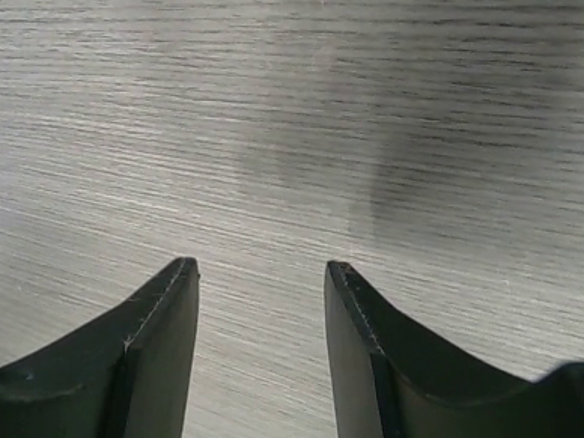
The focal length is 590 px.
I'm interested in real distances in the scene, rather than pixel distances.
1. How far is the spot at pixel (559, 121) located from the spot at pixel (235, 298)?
124mm
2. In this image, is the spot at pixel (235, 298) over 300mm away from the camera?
no
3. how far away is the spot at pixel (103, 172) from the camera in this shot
192mm
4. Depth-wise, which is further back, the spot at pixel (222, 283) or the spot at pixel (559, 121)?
the spot at pixel (222, 283)
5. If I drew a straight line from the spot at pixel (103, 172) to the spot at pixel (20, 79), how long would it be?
39mm
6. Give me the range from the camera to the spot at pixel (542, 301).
145mm
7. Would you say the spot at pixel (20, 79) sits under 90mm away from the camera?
no
